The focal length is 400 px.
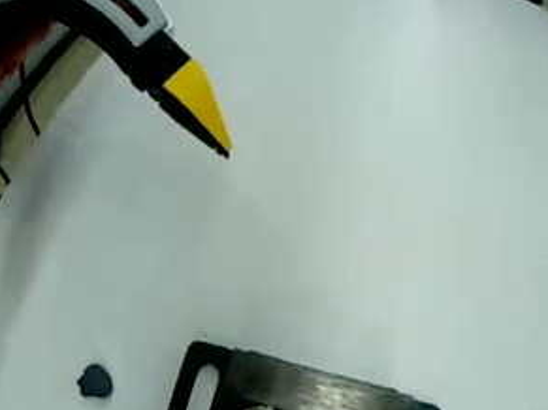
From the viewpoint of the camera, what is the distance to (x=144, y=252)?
0.22 meters

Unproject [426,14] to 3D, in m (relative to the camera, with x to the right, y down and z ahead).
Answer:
(0.146, -0.197, 0.348)

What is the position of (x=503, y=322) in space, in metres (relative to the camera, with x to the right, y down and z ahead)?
(0.133, 0.067, 0.197)

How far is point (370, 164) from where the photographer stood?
0.820 ft

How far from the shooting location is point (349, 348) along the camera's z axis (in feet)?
0.63

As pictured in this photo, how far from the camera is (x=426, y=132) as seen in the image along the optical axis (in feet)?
0.87

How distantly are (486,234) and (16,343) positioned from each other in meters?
0.30

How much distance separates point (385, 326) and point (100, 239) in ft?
0.56

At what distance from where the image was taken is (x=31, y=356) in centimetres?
18.8

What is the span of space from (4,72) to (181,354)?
7.05 inches

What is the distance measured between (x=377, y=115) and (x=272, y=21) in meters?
0.14

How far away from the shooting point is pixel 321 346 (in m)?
0.19

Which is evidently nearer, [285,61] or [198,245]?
[198,245]

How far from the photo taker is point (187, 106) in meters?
0.17

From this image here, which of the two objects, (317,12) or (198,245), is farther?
(317,12)

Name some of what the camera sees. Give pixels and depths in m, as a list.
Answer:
- vise [200, 369]: 0.184 m
- white table [449, 147]: 0.259 m

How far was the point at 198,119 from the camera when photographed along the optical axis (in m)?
0.18

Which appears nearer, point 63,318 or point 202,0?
point 63,318
